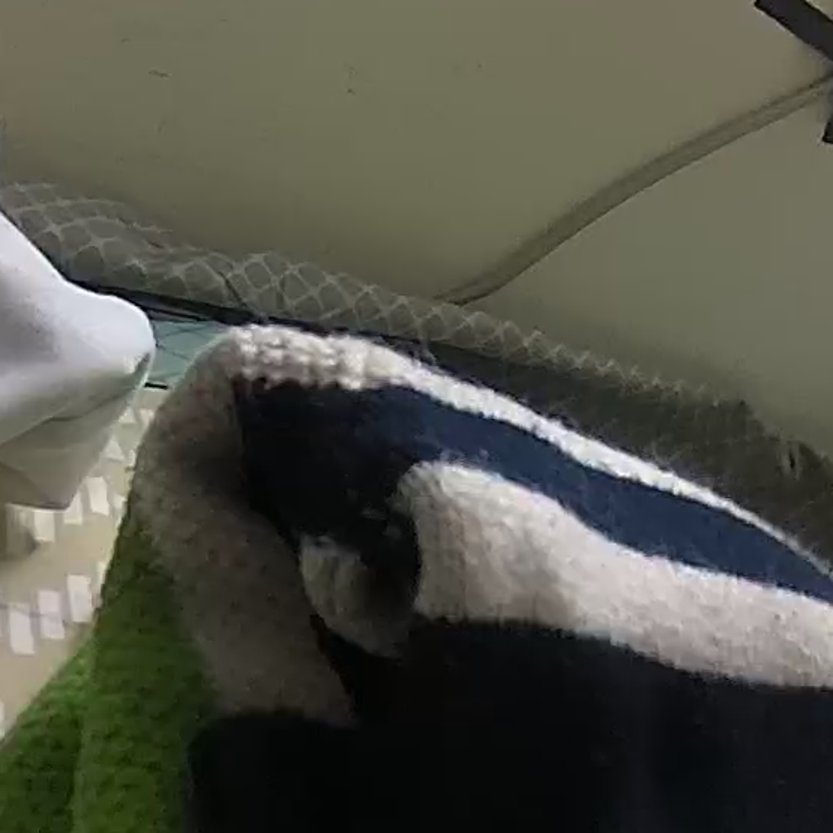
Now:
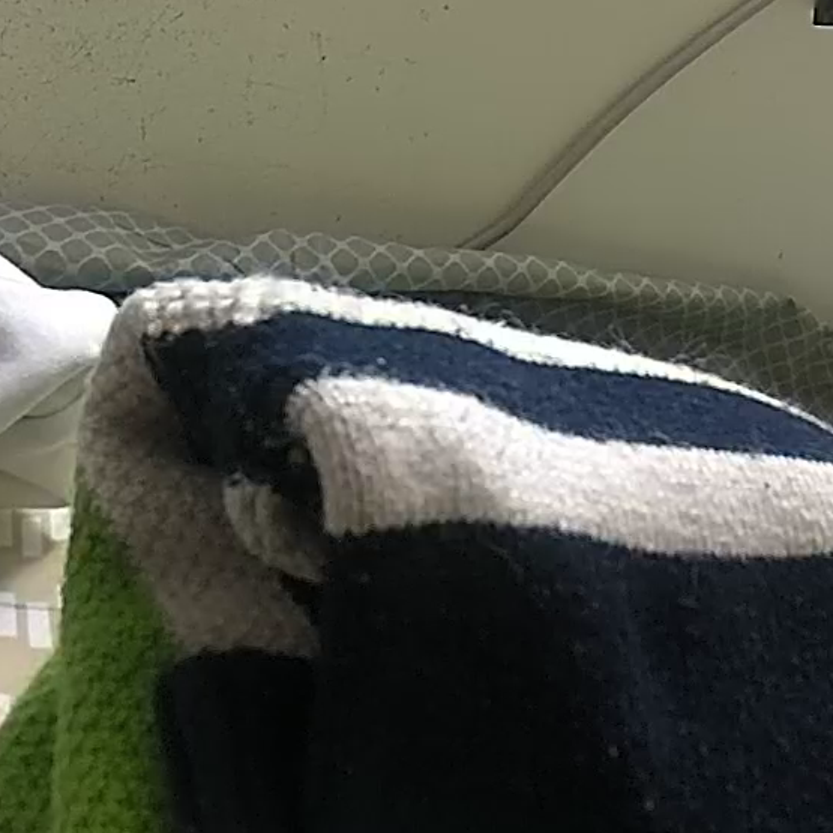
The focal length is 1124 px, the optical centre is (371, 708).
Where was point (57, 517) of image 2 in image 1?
[43, 518]
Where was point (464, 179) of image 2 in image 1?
[458, 233]
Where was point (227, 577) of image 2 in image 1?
[265, 628]
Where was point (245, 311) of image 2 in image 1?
[350, 375]
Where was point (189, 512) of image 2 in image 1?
[241, 559]
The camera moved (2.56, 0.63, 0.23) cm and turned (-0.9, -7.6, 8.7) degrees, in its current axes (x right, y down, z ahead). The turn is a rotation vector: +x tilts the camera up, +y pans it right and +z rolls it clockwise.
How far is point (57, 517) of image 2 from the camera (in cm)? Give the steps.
Same point in image 1: (43, 518)
Lens distortion: too large to triangulate
Depth by eye ≈ 25.9 cm
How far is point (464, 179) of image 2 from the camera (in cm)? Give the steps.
Same point in image 1: (458, 233)
Lens distortion: too large to triangulate
Depth by eye ≈ 46.0 cm
